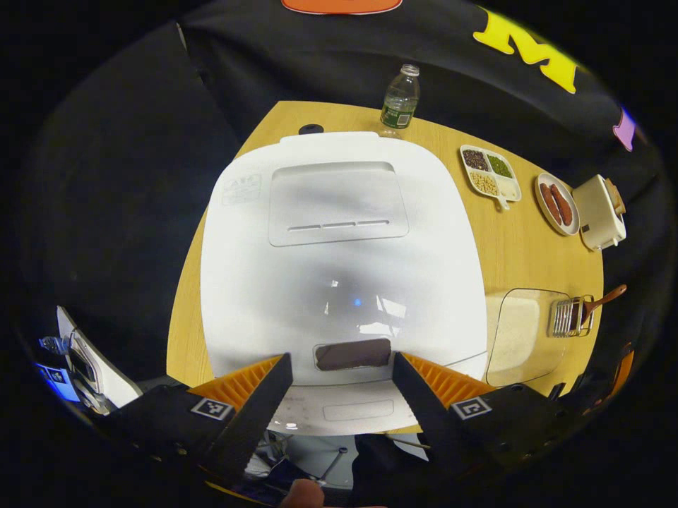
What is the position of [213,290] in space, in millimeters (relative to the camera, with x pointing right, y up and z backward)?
(-86, -28, -136)

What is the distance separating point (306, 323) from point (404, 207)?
0.372 feet

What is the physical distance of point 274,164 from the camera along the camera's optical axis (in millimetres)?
166

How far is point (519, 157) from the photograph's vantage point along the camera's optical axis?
0.41 m

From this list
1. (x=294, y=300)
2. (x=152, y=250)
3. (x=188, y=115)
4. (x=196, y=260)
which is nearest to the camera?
(x=294, y=300)

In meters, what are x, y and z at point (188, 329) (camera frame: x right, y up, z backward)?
(-0.245, -0.138, -0.288)

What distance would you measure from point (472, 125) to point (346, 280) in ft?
2.20

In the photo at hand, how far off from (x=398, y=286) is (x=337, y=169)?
110 mm

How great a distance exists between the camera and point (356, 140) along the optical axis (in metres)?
0.17

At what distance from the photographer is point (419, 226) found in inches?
5.97

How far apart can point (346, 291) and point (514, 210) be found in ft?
1.45

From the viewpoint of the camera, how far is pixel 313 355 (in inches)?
5.05

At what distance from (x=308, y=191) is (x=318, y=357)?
130 millimetres

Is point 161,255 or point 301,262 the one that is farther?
point 161,255

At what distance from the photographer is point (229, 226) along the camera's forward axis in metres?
0.15

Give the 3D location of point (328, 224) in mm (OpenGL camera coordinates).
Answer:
(-7, 23, -151)

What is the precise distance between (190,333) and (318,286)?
0.30m

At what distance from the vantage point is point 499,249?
335mm

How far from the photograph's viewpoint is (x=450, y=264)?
145 mm

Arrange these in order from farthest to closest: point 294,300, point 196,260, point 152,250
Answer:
point 152,250 → point 196,260 → point 294,300

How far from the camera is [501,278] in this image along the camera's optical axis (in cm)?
31.8

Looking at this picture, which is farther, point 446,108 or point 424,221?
point 446,108

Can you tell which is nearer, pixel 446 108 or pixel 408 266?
pixel 408 266
